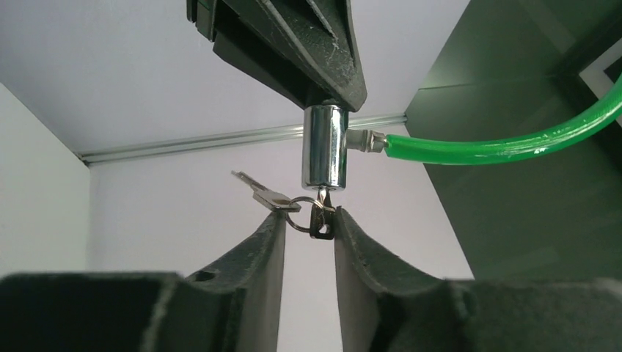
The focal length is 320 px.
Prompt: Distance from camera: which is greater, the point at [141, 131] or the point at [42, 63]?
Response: the point at [141, 131]

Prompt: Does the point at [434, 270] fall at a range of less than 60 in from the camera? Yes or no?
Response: yes

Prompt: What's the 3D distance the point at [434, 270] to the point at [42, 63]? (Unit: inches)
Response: 38.7 in

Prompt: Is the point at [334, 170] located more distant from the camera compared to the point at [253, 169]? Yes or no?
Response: no

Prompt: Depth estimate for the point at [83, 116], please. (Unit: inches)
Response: 28.5 in

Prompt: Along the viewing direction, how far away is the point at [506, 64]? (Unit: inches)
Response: 63.4 in

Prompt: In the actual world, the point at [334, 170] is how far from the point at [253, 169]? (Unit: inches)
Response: 30.8 in

